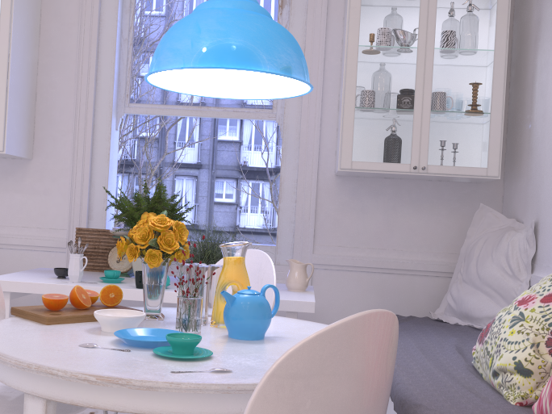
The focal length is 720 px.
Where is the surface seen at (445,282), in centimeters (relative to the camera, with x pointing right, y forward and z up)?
(96, 410, -43)

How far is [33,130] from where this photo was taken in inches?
166

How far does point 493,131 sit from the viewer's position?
3.71 meters

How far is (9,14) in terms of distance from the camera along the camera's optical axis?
12.6ft

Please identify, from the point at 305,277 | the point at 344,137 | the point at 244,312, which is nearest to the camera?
the point at 244,312

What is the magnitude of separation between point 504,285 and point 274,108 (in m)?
1.66

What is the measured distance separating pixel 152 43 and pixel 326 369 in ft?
11.8

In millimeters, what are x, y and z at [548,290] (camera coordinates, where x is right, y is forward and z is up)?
(832, 2235, -255)

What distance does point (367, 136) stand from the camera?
3.74m

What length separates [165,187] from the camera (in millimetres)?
3629

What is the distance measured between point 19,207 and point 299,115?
5.75 feet

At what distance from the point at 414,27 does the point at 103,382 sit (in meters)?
2.82

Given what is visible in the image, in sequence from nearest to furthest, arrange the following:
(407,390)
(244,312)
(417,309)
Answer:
(244,312) → (407,390) → (417,309)

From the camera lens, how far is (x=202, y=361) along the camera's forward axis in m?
1.68

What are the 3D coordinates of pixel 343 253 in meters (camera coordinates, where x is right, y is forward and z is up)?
(0.38, 4.12, -0.27)

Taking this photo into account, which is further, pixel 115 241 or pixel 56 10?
pixel 56 10

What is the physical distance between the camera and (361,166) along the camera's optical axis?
147 inches

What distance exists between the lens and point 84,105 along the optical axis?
420 cm

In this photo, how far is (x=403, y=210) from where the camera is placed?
162 inches

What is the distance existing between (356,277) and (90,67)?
199 centimetres

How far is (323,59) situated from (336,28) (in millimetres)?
193

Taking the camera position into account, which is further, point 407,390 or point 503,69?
point 503,69

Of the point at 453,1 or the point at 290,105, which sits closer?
the point at 453,1
